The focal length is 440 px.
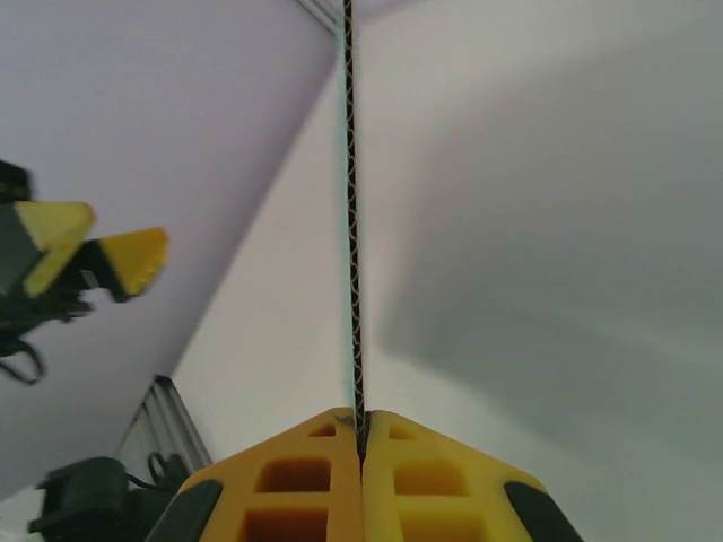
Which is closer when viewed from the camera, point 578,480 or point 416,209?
point 578,480

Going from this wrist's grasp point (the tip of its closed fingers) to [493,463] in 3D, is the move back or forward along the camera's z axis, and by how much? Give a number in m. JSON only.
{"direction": "back", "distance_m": 0.024}

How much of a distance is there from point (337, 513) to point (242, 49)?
801 mm

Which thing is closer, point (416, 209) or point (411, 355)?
point (411, 355)

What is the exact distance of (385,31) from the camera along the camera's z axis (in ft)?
2.287

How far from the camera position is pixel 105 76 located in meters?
0.620

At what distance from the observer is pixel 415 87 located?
22.01 inches

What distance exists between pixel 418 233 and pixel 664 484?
0.922ft

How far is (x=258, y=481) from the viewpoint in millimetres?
65

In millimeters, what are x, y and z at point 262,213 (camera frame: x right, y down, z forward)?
(-174, -96, 756)

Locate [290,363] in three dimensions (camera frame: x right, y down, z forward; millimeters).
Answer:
(-85, 107, 511)

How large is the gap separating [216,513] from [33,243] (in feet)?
0.974

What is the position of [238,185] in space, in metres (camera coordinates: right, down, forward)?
(-0.216, -0.146, 0.762)

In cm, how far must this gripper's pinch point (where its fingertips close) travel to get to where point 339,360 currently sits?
36.1

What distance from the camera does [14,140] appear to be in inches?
22.62

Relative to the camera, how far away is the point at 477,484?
0.208 ft

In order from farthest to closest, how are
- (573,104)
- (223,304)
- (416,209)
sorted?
(223,304) → (416,209) → (573,104)

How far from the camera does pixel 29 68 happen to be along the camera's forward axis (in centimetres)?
57.1

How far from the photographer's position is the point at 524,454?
28.0cm

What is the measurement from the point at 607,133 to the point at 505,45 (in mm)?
190

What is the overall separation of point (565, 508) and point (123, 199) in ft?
2.214

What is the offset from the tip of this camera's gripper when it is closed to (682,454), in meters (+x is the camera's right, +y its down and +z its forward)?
(0.162, 0.058, 0.129)

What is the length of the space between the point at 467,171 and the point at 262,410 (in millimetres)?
350

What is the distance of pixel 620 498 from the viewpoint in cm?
23.4

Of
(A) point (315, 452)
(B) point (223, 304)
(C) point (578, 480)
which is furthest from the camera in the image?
(B) point (223, 304)

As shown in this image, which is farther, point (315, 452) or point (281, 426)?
point (281, 426)

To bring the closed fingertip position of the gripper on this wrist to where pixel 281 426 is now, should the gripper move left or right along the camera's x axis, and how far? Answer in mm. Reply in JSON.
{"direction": "left", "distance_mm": 90}
